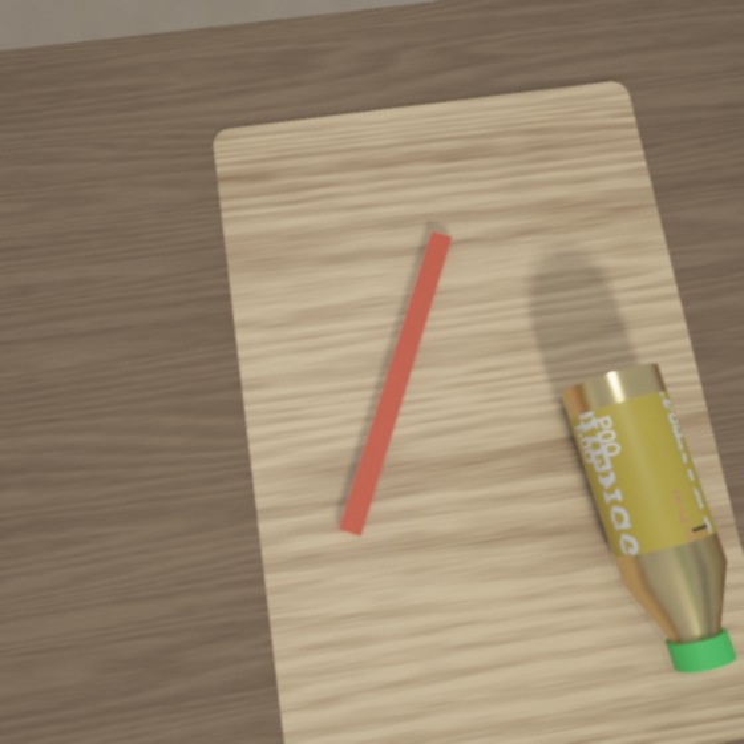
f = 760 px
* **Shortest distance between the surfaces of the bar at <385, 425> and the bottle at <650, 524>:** 8.1 centimetres
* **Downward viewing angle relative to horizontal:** 78°
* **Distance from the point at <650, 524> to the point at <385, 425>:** 14.2 centimetres
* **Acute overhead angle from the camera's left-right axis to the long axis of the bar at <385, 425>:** 73°
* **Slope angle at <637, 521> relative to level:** 42°
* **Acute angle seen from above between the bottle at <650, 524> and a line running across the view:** 75°
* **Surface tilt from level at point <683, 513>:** 9°
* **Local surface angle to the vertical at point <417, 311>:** 90°
